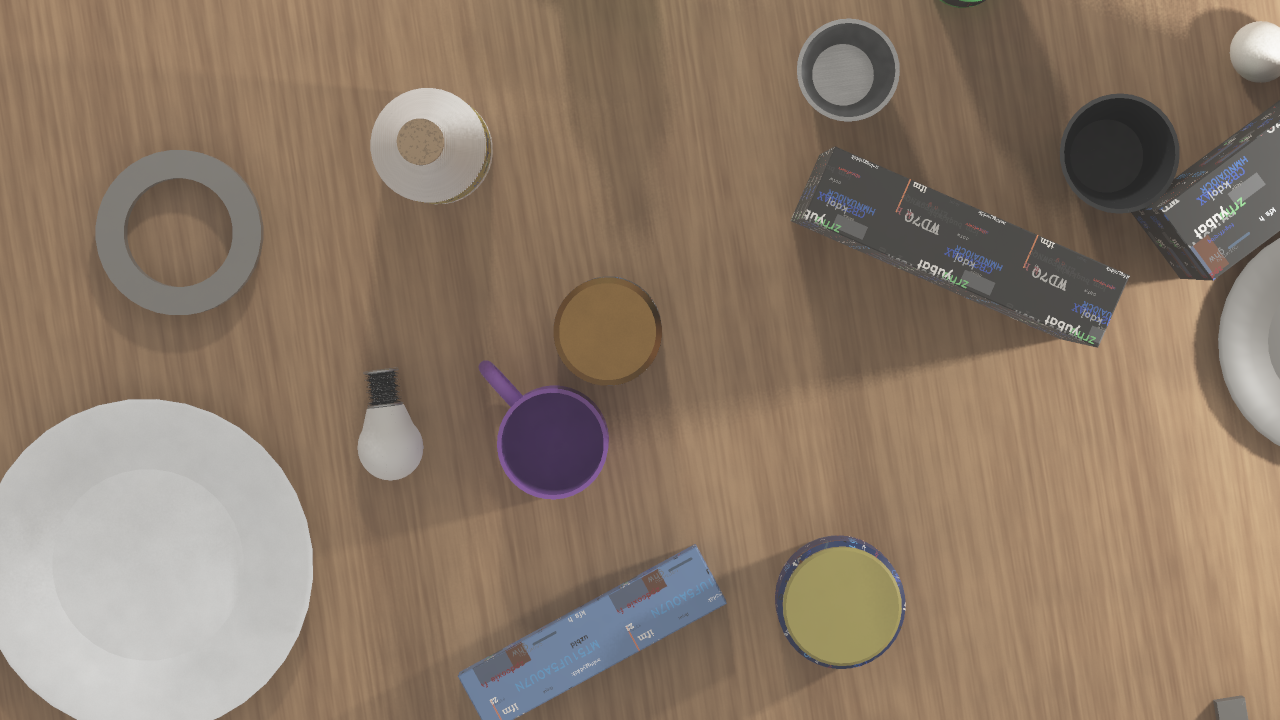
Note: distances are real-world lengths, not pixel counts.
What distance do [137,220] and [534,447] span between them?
32.0cm

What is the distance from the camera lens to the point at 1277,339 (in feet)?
12.112

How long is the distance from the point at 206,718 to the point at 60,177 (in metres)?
0.392

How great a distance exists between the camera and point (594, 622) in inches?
144.20

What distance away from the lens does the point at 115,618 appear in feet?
12.131

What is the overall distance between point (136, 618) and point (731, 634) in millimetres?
417

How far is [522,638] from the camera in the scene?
369.2 centimetres

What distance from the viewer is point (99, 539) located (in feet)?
12.127

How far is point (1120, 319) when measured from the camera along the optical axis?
3.696 meters

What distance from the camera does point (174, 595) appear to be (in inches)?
145.55

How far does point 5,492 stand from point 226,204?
0.253 meters

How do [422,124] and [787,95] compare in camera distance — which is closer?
[422,124]

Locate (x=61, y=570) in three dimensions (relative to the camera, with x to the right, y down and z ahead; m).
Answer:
(-0.405, 0.148, 3.697)

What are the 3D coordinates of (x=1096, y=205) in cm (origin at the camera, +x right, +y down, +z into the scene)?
(31.0, -10.5, 358.8)

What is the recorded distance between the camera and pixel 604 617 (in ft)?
12.017
